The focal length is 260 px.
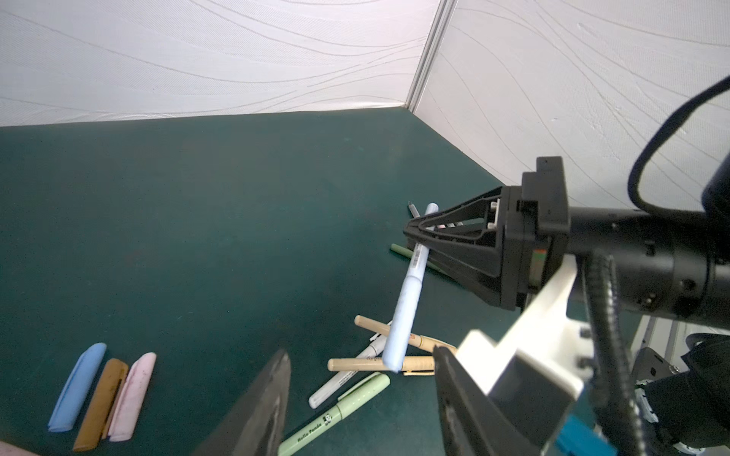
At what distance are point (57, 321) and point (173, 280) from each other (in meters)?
0.091

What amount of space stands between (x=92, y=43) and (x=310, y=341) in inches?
20.27

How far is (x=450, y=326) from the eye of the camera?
1.107 ft

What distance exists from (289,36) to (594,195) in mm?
719

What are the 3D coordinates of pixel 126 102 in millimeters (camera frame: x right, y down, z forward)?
(-406, -189, 445)

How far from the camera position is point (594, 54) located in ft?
1.641

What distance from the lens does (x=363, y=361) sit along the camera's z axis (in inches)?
10.31

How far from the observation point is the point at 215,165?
429 millimetres

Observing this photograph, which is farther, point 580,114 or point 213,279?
point 580,114

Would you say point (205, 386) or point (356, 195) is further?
point (356, 195)

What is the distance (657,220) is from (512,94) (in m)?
0.600

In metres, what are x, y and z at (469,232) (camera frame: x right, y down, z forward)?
(0.083, 0.010, 0.195)

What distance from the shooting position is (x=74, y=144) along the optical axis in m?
0.382

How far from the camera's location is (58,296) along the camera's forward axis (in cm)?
25.0

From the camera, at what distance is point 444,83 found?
2.502ft

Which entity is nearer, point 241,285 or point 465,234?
point 465,234

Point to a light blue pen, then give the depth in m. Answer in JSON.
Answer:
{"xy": [418, 260], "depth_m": 0.197}

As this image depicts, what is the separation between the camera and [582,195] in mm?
565
